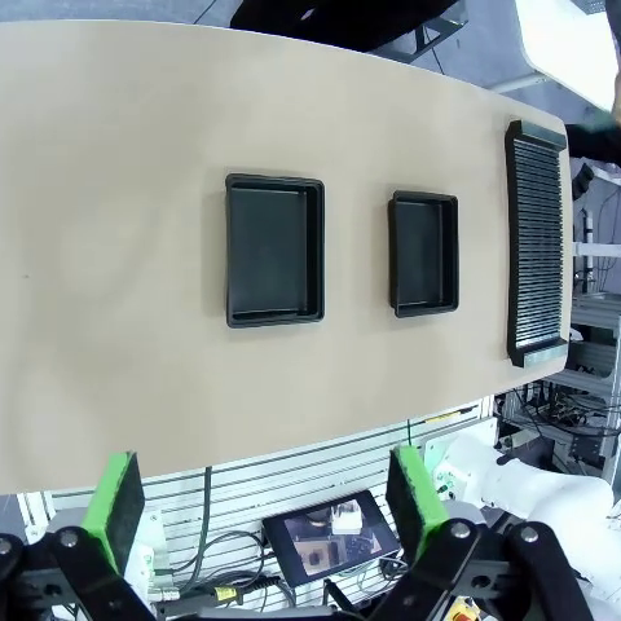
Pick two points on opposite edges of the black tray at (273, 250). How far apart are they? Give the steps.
Physical size ≈ 19.1 cm
Edges: (274, 176), (274, 325)
Apparent size = 325 − 176 = 149 px
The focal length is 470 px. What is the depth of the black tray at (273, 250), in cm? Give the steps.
Distance = focal length × physical size / apparent size = 470 × 19.1 / 149 = 60.2 cm
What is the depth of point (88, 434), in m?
0.548
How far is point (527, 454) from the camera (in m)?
2.408
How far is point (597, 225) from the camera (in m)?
2.543
